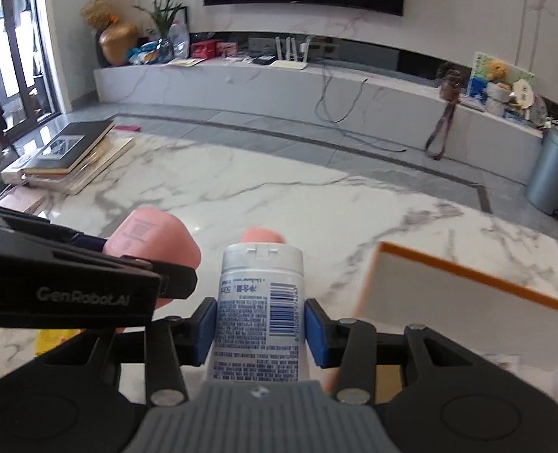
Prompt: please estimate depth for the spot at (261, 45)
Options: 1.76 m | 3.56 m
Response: 1.76 m

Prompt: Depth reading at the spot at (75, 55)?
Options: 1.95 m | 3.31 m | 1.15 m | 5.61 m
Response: 1.95 m

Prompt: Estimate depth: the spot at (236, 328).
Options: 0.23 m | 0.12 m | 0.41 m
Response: 0.12 m

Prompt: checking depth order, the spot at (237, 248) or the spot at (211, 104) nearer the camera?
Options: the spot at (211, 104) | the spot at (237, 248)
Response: the spot at (237, 248)

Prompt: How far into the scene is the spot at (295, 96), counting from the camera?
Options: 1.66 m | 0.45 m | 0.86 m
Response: 1.66 m

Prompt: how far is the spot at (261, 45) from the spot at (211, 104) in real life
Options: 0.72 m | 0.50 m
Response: 0.50 m

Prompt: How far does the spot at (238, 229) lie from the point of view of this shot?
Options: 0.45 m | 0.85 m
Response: 0.45 m

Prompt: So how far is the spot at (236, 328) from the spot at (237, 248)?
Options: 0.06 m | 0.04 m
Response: 0.04 m

